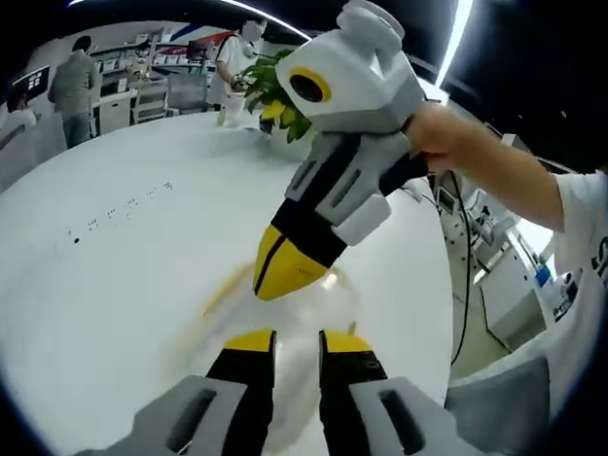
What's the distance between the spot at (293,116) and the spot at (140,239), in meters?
About 0.42 m

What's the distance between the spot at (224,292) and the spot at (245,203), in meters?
About 0.19 m

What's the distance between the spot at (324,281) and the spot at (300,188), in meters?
About 0.18 m

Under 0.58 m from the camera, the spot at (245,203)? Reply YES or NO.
YES

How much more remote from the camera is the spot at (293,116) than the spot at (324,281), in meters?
About 0.16 m

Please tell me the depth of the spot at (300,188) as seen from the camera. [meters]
About 0.15 m

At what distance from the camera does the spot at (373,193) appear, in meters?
About 0.10 m

